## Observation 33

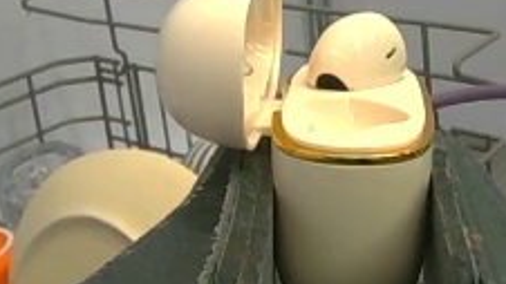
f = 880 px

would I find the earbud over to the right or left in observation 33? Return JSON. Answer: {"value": "right"}
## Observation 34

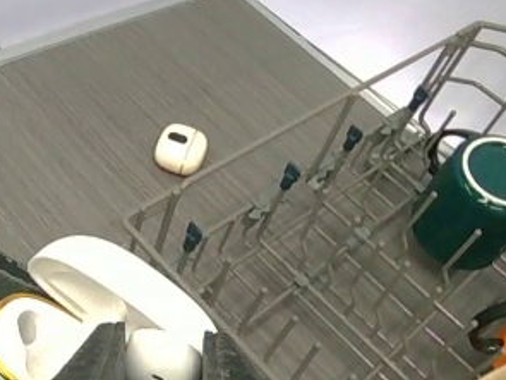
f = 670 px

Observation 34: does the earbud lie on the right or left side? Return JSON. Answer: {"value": "left"}
